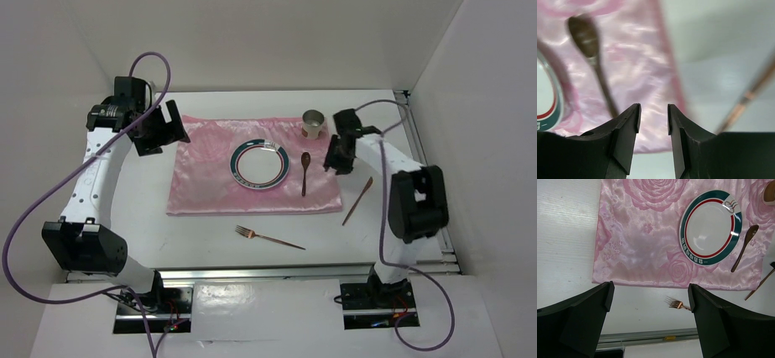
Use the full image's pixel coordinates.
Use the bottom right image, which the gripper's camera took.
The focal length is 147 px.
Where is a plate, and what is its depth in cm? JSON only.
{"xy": [710, 227], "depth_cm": 40.6}
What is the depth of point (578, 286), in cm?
35.0
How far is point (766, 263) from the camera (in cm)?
53.2
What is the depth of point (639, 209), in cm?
33.3
